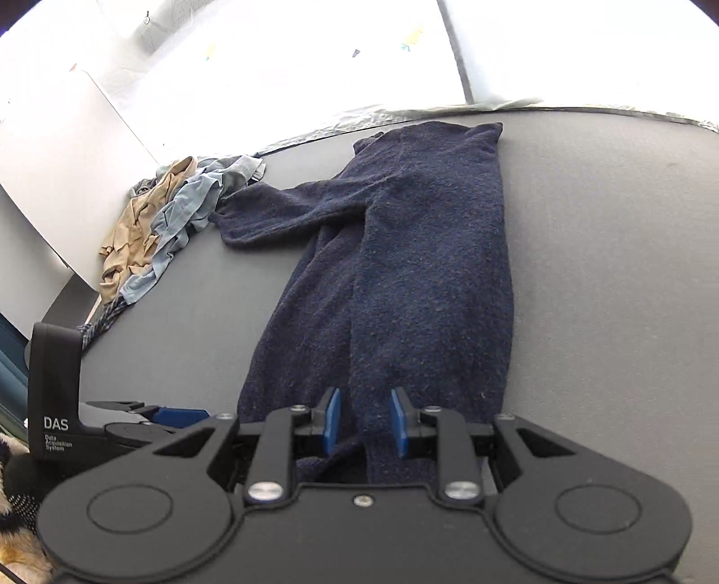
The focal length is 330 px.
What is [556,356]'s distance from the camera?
8.59 inches

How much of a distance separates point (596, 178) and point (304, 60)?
23.88 inches

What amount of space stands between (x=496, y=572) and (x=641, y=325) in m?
0.259

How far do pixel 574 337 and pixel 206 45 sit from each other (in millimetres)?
903

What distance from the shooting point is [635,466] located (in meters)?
0.145

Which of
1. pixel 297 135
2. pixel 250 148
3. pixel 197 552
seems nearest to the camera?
pixel 197 552

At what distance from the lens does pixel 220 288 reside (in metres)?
0.433

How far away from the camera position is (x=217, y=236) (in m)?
0.551

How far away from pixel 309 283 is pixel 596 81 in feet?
2.010

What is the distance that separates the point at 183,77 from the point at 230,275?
0.661 meters

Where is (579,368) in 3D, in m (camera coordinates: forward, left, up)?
(0.204, -0.152, -0.041)

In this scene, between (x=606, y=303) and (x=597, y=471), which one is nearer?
(x=597, y=471)

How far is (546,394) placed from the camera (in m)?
0.204

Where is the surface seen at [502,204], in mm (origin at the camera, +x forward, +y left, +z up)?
(287, -127, 101)

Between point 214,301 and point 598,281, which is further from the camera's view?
point 214,301

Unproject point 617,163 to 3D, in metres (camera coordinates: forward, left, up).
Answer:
(0.324, -0.334, 0.199)

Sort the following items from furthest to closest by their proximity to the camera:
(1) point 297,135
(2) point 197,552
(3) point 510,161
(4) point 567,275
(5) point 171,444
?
(1) point 297,135, (3) point 510,161, (4) point 567,275, (5) point 171,444, (2) point 197,552

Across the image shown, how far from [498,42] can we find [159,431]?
0.692 metres

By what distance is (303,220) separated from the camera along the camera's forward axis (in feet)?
1.270

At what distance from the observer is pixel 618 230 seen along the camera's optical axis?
0.860 feet

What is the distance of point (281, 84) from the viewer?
62.2 centimetres

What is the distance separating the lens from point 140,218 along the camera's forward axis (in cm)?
61.1

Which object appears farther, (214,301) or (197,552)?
(214,301)
